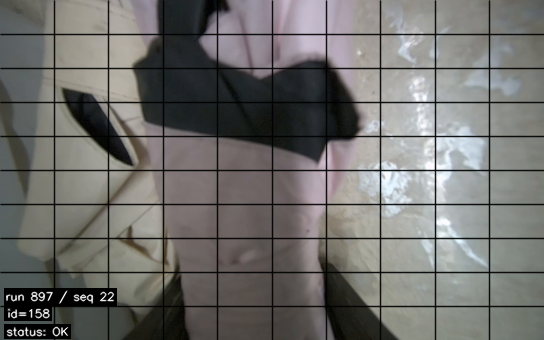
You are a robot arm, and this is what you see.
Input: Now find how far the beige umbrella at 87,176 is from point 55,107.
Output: ~26 mm
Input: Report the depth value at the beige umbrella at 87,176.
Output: ~64 mm
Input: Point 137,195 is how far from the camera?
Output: ~73 mm
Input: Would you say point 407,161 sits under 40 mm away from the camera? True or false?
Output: false
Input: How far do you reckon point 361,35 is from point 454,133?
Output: ~53 mm
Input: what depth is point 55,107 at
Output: ~65 mm
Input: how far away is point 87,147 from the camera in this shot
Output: ~62 mm
